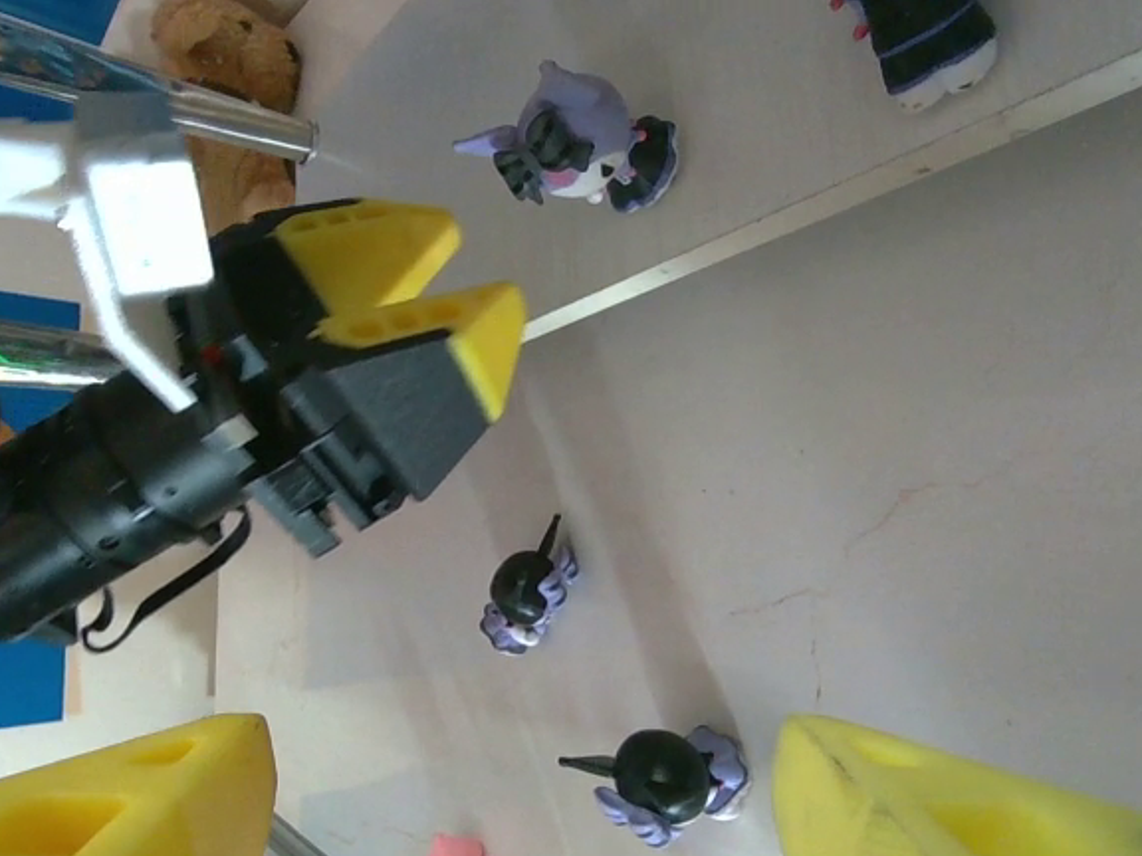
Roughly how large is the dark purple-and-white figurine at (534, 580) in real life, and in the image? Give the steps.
Real span ~ 5.8 cm
Endpoints: (493, 645), (559, 543)
Span in pixels = sqrt((559 - 493)**2 + (645 - 543)**2) = 121 px
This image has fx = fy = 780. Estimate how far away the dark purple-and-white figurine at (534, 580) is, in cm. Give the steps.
Distance from the camera = focal length * real span / span in pixels = 780 * 5.8 / 121 = 37.4 cm
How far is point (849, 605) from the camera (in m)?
0.266
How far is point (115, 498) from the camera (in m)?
0.228
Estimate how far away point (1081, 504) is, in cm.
21.5
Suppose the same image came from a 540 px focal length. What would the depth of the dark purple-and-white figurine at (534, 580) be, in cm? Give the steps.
Distance from the camera = focal length * real span / span in pixels = 540 * 5.8 / 121 = 25.9 cm
